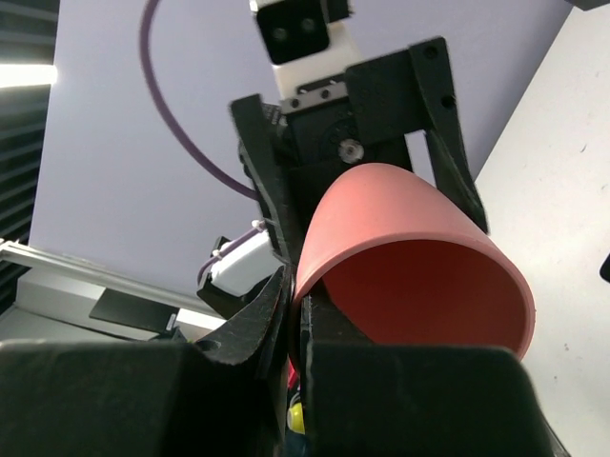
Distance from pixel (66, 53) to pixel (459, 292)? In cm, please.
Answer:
About 82.6 cm, straight-line.
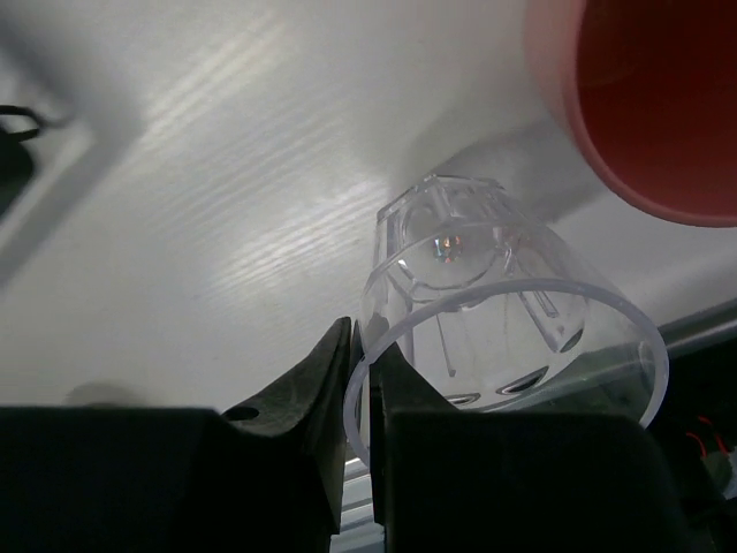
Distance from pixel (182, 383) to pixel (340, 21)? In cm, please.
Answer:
About 23.1 cm, straight-line.
